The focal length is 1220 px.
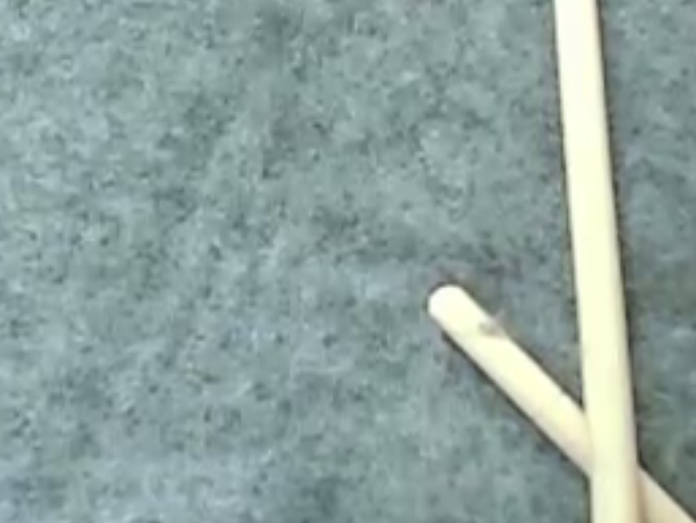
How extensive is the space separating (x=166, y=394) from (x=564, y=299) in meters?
0.052

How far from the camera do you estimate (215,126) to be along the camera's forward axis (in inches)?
6.45

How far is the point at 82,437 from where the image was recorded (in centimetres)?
14.9

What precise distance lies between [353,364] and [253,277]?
17mm

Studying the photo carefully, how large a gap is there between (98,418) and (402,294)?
0.042 metres

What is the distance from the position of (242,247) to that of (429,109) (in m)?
0.032

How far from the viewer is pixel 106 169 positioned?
0.527 ft

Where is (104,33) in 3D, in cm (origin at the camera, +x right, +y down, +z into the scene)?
(-3.3, -3.1, 16.7)

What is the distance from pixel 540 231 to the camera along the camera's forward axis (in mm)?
162

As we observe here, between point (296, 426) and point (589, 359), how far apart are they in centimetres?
3.7

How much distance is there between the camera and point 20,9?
6.58 inches

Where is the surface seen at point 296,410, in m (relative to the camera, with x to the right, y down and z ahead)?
(-0.006, 0.019, 0.152)

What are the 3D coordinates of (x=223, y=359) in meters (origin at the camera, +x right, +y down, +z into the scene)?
(-0.016, 0.012, 0.153)

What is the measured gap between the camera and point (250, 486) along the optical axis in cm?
14.8

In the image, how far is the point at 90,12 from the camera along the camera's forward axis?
16.8 centimetres

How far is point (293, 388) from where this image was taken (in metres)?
0.153

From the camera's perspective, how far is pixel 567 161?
6.39 inches
